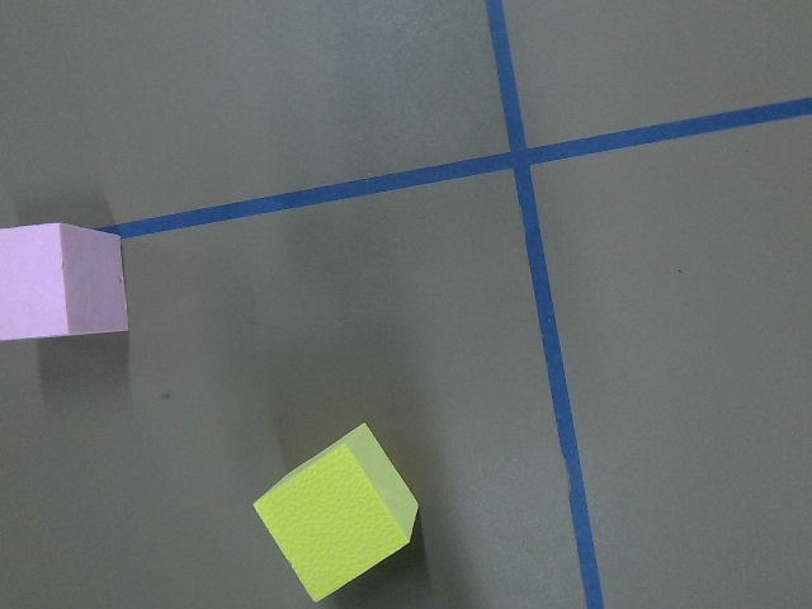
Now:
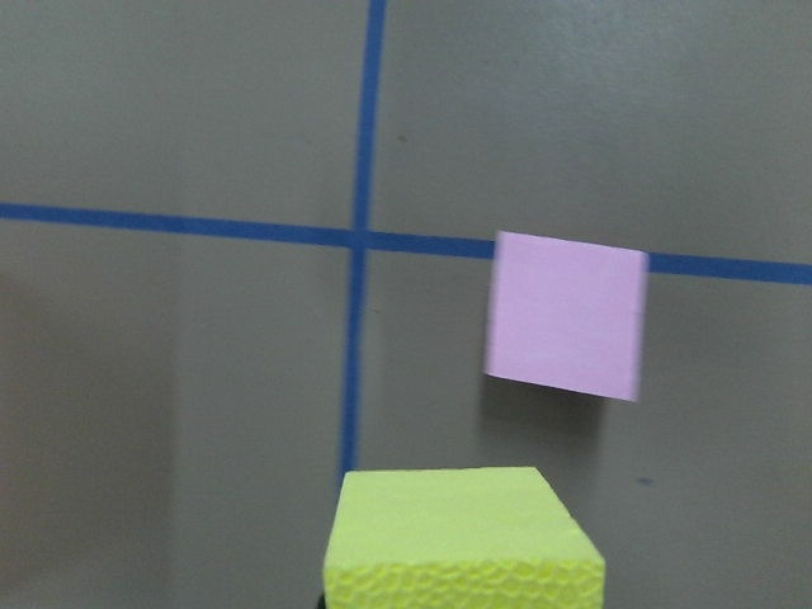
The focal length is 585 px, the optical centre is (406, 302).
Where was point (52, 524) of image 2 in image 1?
out of view
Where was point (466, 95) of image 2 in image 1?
[7, 135]
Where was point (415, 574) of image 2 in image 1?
out of view
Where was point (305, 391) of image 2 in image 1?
out of view
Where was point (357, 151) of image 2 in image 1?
out of view
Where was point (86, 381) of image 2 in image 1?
out of view
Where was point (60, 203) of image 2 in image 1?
out of view
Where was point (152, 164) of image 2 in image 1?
out of view
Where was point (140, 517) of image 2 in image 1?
out of view
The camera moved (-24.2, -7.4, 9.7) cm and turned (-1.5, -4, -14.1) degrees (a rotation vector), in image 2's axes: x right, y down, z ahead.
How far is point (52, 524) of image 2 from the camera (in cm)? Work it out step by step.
Match in image 1: out of view, so can't triangulate
Depth ≈ 35.7 cm
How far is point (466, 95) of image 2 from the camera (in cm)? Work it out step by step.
Match in image 1: (7, 135)
Lens distortion: small
Corrected for the turn = (7, 135) rotated by (1.5, 4, 14.1) degrees = (112, 41)
Disparity in x = 112 - 466 = -354 px
Pixels from centre = 112 - 406 = -294 px
Depth = (focal length × move right - pixels from centre × move ahead) / disparity = (585 × (-24.2) - (-294) × 9.7) / (-354) = (-14157 - (-2851.8)) / (-354) = -11305.2 / (-354) = 31.9 cm
